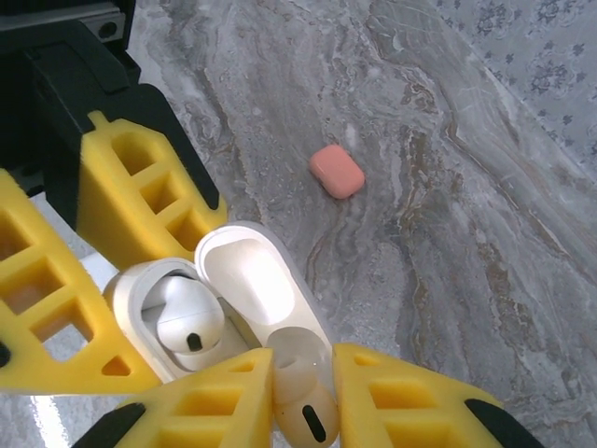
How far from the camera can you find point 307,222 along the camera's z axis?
1.249 feet

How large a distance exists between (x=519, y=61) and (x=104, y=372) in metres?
0.600

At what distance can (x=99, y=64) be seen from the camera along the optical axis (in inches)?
3.67

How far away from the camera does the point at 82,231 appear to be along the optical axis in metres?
0.119

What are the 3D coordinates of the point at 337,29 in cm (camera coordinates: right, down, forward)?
(5.1, -26.7, 49.7)

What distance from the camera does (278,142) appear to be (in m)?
0.412

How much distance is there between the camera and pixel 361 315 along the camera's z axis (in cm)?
35.3

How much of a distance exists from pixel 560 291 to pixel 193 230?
17.24 inches

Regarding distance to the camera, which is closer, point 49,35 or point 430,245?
point 49,35

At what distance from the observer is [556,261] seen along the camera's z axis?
1.348 ft

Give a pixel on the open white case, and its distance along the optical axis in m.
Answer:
(247, 271), 0.092 m

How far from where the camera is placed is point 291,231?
1.228 ft

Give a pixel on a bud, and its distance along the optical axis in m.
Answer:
(303, 401), 0.085 m

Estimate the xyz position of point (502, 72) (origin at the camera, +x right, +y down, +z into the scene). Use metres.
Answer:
(0.293, -0.219, 0.524)

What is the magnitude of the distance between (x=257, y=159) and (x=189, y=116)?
3.64 inches

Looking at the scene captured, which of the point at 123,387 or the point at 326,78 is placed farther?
the point at 326,78

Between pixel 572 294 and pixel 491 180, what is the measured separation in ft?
0.502

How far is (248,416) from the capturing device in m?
0.060

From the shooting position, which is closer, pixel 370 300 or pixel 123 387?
pixel 123 387
